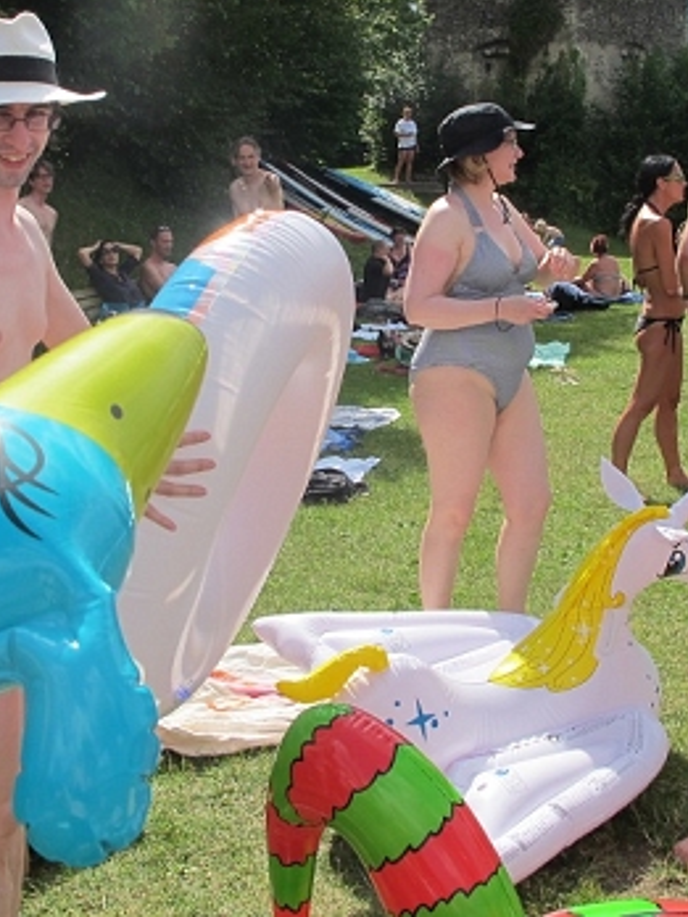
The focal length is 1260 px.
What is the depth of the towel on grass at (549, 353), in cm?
1116.4
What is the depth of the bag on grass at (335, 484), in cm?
671.1
